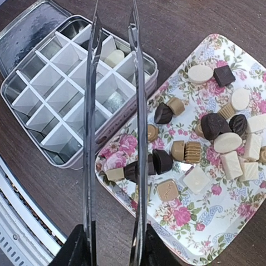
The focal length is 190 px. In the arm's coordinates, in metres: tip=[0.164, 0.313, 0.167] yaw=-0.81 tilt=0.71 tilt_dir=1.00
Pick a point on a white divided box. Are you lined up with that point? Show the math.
White divided box: pixel (49, 82)
Going straight down, the gripper lands at: (136, 203)
Offset right in the picture ≈ -0.128 m
Offset up in the picture ≈ 0.182 m
Picture right, in the arm's axes = (cos(yaw), sin(yaw)) = (cos(-0.81), sin(-0.81)) = (0.689, -0.724)
Picture up, in the arm's axes = (-sin(yaw), cos(yaw)) = (0.724, 0.689)
Move = offset right × picture right + offset up × picture up = -0.128 × (0.689, -0.724) + 0.182 × (0.724, 0.689) = (0.044, 0.218) m
Target = tip + move = (0.164, 0.313) + (0.044, 0.218) = (0.208, 0.531) m
Distance to move = √(0.044² + 0.218²) = 0.222 m
Lined up (within 0.02 m)? 0.222 ≥ 0.02, so no
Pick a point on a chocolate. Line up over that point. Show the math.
Chocolate: pixel (213, 124)
Going straight down, the gripper lands at: (136, 203)
Offset right in the picture ≈ 0.102 m
Offset up in the picture ≈ 0.089 m
Picture right, in the arm's axes = (cos(yaw), sin(yaw)) = (cos(-0.81), sin(-0.81)) = (0.689, -0.724)
Picture up, in the arm's axes = (-sin(yaw), cos(yaw)) = (0.724, 0.689)
Move = offset right × picture right + offset up × picture up = 0.102 × (0.689, -0.724) + 0.089 × (0.724, 0.689) = (0.135, -0.013) m
Target = tip + move = (0.164, 0.313) + (0.135, -0.013) = (0.299, 0.300) m
Distance to move = √(0.135² + (-0.013)²) = 0.136 m
Lined up to begin with (within 0.02 m)? 0.136 ≥ 0.02, so no
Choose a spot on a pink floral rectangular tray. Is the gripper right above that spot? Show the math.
Pink floral rectangular tray: pixel (191, 227)
Going straight down, the gripper lands at: (136, 203)
Offset right in the picture ≈ 0.074 m
Offset up in the picture ≈ -0.039 m
Picture right, in the arm's axes = (cos(yaw), sin(yaw)) = (cos(-0.81), sin(-0.81)) = (0.689, -0.724)
Picture up, in the arm's axes = (-sin(yaw), cos(yaw)) = (0.724, 0.689)
Move = offset right × picture right + offset up × picture up = 0.074 × (0.689, -0.724) + (-0.039) × (0.724, 0.689) = (0.023, -0.080) m
Target = tip + move = (0.164, 0.313) + (0.023, -0.080) = (0.187, 0.233) m
Distance to move = √(0.023² + (-0.080)²) = 0.083 m
Lined up (within 0.02 m)? 0.083 ≥ 0.02, so no
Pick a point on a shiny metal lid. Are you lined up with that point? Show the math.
Shiny metal lid: pixel (24, 35)
Going straight down, the gripper lands at: (136, 203)
Offset right in the picture ≈ -0.224 m
Offset up in the picture ≈ 0.333 m
Picture right, in the arm's axes = (cos(yaw), sin(yaw)) = (cos(-0.81), sin(-0.81)) = (0.689, -0.724)
Picture up, in the arm's axes = (-sin(yaw), cos(yaw)) = (0.724, 0.689)
Move = offset right × picture right + offset up × picture up = -0.224 × (0.689, -0.724) + 0.333 × (0.724, 0.689) = (0.087, 0.392) m
Target = tip + move = (0.164, 0.313) + (0.087, 0.392) = (0.251, 0.705) m
Distance to move = √(0.087² + 0.392²) = 0.402 m
Lined up (within 0.02 m)? 0.402 ≥ 0.02, so no
